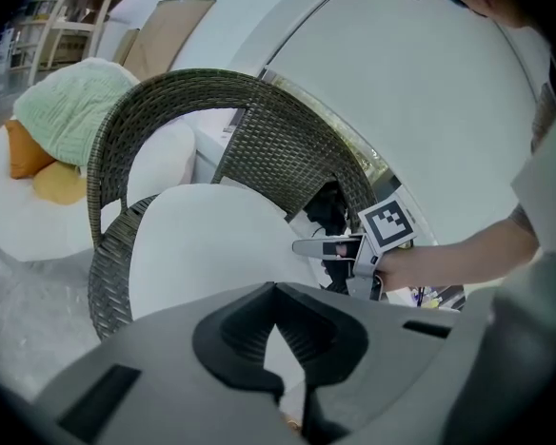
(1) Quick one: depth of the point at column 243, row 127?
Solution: 0.296 meters
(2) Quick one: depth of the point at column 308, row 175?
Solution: 0.377 meters
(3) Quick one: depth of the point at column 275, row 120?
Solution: 0.308 meters
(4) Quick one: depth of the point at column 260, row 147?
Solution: 0.333 meters
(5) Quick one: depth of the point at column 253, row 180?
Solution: 0.374 meters
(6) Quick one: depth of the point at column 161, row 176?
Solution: 0.348 meters
